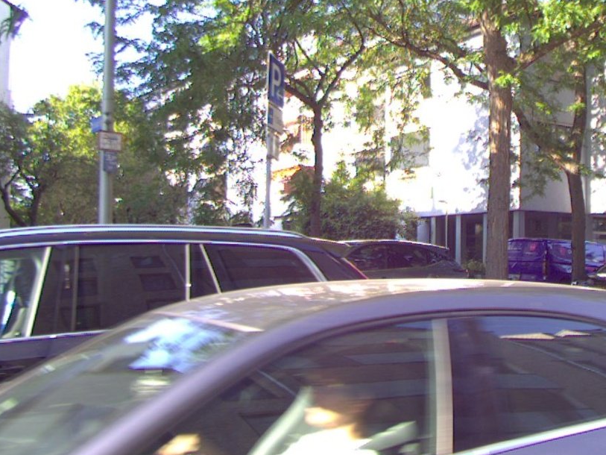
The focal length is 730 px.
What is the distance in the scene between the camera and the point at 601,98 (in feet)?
86.7

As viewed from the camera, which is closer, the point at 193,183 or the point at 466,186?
the point at 193,183

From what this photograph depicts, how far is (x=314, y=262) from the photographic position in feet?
15.0

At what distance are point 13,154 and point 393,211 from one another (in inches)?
538

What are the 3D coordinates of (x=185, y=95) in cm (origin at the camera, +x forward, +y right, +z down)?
(876, -133, -146)

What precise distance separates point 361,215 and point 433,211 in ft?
9.82

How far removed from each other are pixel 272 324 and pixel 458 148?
2627 cm

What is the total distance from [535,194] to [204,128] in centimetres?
1888

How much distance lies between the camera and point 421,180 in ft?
99.0

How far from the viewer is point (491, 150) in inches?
450

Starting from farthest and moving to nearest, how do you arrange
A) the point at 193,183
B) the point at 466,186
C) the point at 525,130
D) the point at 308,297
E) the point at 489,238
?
the point at 466,186 > the point at 525,130 > the point at 489,238 > the point at 193,183 > the point at 308,297

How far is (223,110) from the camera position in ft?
32.2

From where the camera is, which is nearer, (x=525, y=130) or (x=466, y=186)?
(x=525, y=130)

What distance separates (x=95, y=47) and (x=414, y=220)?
90.1 feet

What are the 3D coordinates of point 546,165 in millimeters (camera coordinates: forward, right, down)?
(22279, 7642, -1882)

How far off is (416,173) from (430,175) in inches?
32.3

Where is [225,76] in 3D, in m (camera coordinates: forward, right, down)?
(10.75, -1.08, -2.07)

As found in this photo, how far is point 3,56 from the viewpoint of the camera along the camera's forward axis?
92.1ft

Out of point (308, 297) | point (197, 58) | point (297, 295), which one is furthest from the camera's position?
point (197, 58)

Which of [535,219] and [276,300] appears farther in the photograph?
[535,219]

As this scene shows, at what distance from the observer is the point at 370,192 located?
29.6 m

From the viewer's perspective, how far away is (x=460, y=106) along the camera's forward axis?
28.2 meters

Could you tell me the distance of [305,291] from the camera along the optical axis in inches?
118
